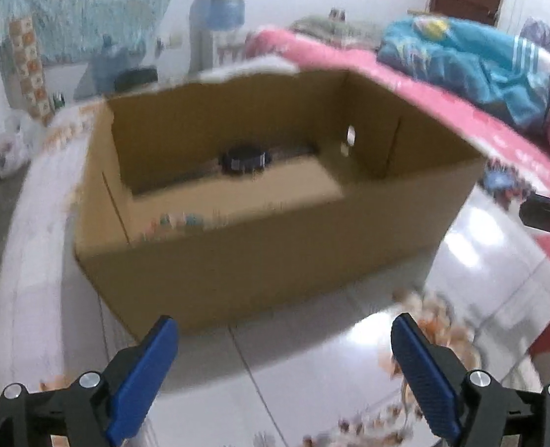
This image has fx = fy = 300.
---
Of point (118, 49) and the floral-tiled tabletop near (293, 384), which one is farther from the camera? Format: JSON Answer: {"value": "point (118, 49)"}
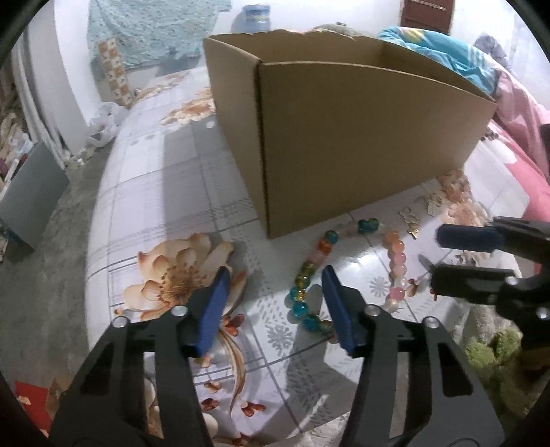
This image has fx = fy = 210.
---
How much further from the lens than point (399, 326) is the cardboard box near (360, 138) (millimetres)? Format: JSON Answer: {"value_mm": 31}
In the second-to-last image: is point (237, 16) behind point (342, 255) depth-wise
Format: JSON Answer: {"value": true}
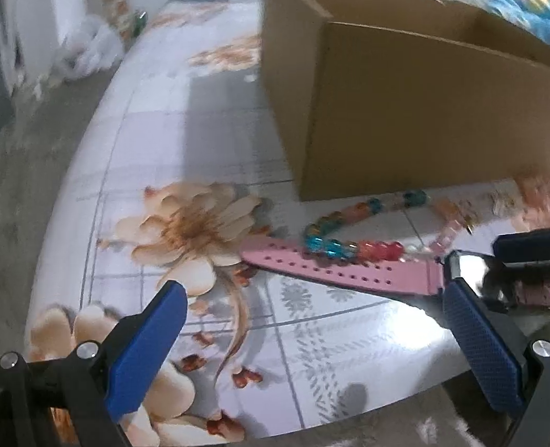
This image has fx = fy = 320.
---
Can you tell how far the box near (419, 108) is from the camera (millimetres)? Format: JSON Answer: {"value_mm": 157}
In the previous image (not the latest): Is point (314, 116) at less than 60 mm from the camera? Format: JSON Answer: {"value": false}
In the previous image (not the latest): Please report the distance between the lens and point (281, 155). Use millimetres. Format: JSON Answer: {"value_mm": 90}
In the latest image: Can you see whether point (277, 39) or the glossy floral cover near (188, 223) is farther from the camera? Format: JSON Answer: {"value": "point (277, 39)"}
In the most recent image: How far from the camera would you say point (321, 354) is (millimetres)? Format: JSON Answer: {"value_mm": 138}
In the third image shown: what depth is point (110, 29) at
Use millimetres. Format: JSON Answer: {"value_mm": 1427}
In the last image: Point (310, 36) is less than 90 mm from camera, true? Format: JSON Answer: {"value": false}
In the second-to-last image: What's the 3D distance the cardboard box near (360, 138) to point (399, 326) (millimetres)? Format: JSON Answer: {"value_mm": 90}
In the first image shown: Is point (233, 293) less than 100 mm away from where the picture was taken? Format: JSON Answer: {"value": false}
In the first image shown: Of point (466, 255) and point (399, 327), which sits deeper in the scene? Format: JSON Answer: {"value": "point (466, 255)"}
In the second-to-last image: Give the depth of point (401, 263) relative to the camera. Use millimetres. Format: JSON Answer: {"value_mm": 137}
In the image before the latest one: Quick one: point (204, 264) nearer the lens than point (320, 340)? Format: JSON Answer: {"value": false}
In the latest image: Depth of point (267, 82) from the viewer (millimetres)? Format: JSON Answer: {"value_mm": 271}
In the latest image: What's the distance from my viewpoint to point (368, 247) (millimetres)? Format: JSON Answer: {"value_mm": 172}
